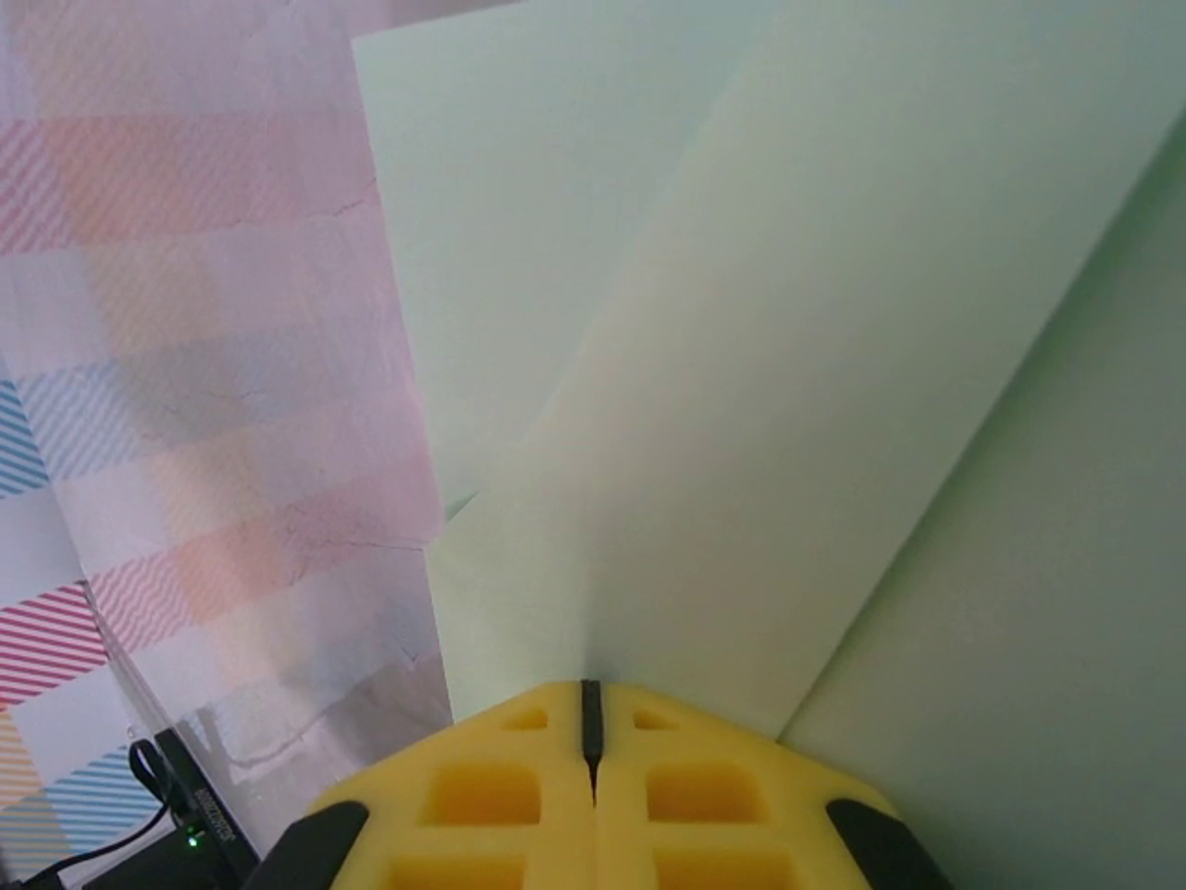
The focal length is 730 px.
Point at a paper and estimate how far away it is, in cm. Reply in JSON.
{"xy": [895, 193], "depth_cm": 5.0}
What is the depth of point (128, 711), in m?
0.626
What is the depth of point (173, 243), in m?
0.162
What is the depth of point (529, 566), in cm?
9.7
